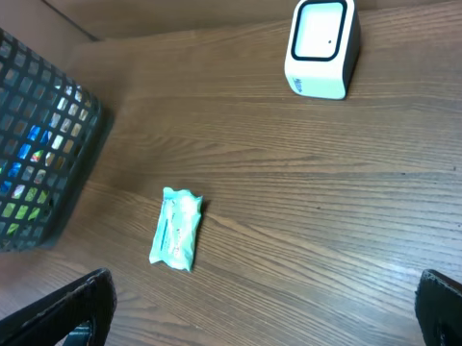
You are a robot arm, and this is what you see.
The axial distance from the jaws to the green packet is 34.3 cm.
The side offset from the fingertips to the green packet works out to 13.2 cm left.
